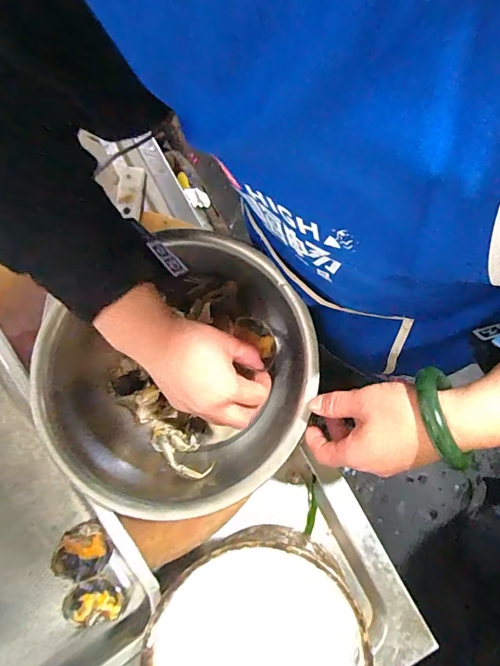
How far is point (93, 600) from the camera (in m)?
0.426
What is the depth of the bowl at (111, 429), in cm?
45.7
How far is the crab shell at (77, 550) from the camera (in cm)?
44.0
